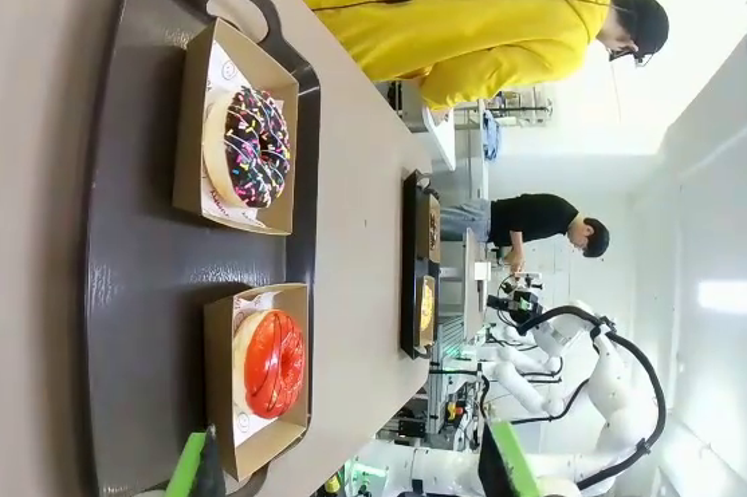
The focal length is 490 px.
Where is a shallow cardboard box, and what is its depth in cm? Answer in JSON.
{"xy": [266, 75], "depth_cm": 39.2}
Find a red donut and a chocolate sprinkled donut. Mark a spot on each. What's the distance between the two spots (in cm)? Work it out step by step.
Red donut: pixel (270, 357), depth: about 38.3 cm
Chocolate sprinkled donut: pixel (258, 135), depth: about 34.9 cm
Gap across the image: about 17.0 cm
Depth gap = 38.3 - 34.9 = 3.4 cm
Total distance = sqrt(gap across the image^2 + depth gap^2) = sqrt(17.0^2 + 3.4^2) = 17.3 cm
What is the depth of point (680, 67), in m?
3.24
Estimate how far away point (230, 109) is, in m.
0.33
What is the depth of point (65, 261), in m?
0.24
